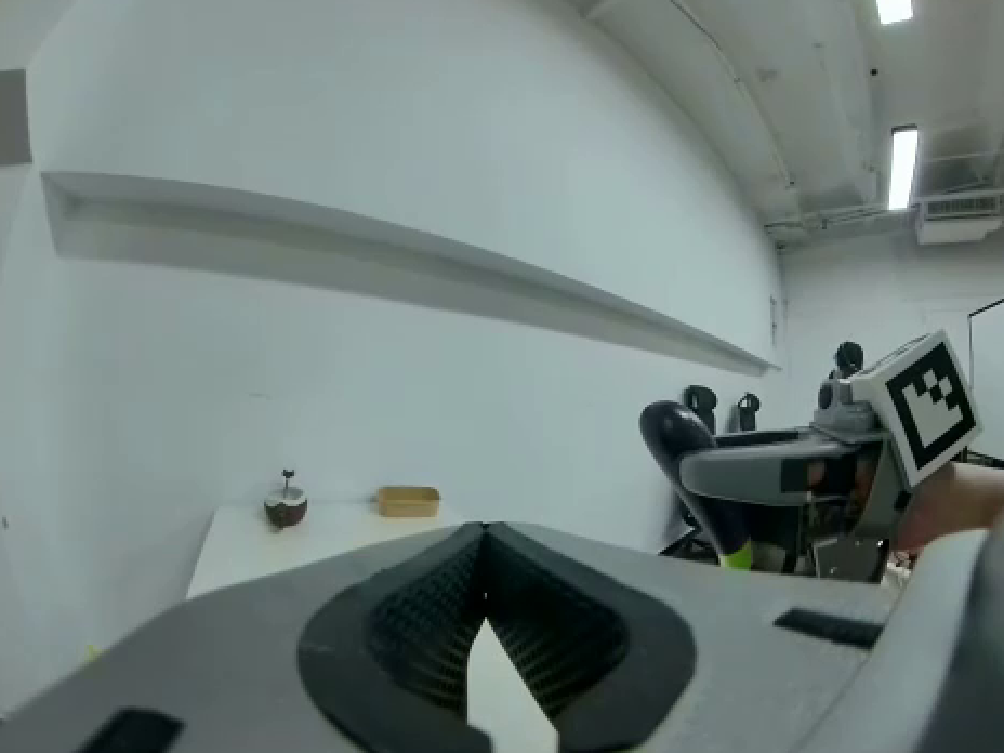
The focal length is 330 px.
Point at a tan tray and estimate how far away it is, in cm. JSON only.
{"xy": [394, 500], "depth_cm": 81.3}
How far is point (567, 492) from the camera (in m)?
1.278
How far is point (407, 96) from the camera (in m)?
0.753
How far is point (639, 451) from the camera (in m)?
1.559
